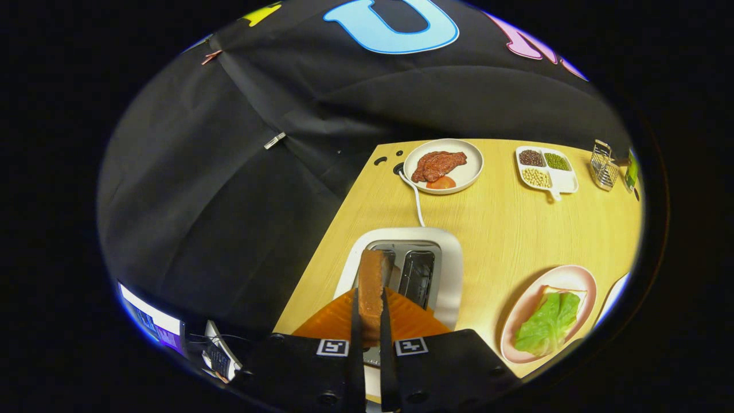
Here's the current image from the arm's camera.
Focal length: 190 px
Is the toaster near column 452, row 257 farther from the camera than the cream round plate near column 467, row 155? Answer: No
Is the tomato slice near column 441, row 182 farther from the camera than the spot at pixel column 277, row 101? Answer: No
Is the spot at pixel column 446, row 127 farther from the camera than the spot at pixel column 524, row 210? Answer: Yes
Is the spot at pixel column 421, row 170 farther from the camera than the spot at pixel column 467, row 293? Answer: Yes
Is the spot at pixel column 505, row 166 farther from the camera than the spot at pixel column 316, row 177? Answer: No
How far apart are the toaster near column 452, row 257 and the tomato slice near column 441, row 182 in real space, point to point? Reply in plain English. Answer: The distance of the toaster near column 452, row 257 from the tomato slice near column 441, row 182 is about 30.5 centimetres.
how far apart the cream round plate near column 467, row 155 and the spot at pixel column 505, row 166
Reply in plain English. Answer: Measured in 3D, the distance from the cream round plate near column 467, row 155 to the spot at pixel column 505, row 166 is 10.9 centimetres.
